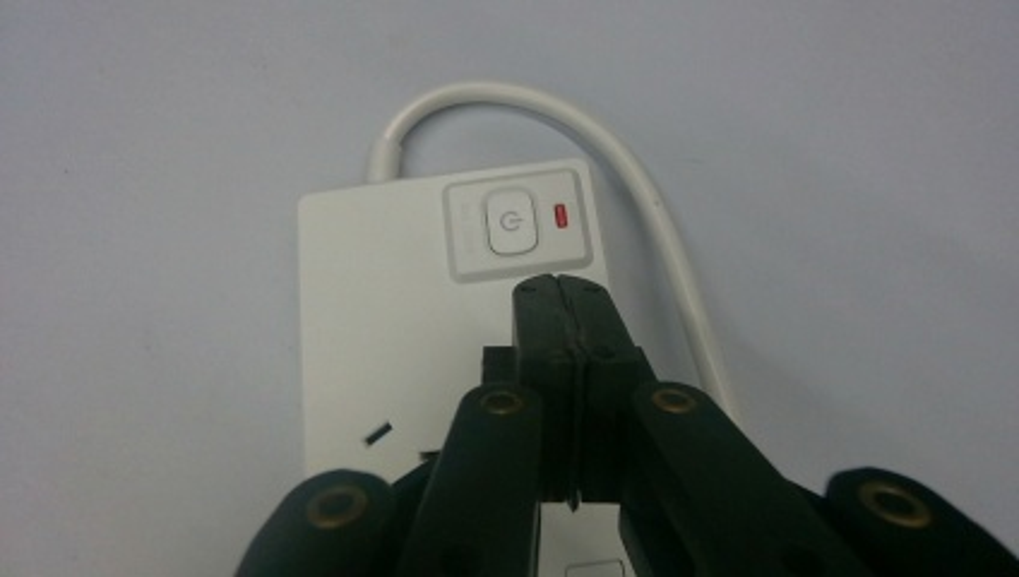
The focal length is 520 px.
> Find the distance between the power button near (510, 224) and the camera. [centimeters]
I'd estimate 14.1 centimeters.
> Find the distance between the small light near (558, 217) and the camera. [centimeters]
I'd estimate 14.1 centimeters.
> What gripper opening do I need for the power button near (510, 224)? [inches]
About 0.5 inches, judging by the image.
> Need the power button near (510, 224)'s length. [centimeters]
It's 1.8 centimeters long.
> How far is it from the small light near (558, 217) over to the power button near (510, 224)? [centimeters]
It's about 1.3 centimeters.
